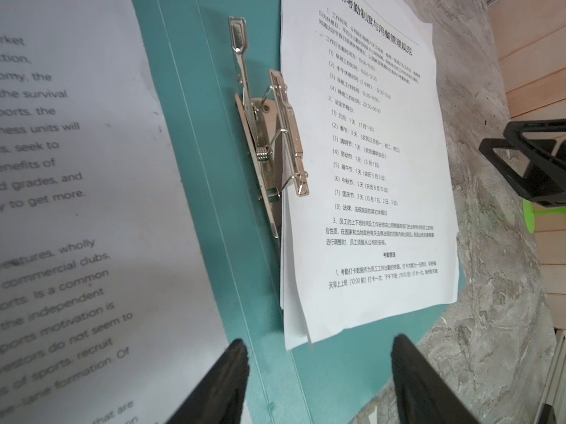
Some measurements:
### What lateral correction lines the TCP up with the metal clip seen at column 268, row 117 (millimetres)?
30 millimetres left

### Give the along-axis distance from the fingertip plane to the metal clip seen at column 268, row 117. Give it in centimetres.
~10.2 centimetres

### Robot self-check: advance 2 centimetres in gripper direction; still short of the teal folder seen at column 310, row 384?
yes

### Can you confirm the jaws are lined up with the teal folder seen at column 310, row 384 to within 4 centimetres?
no

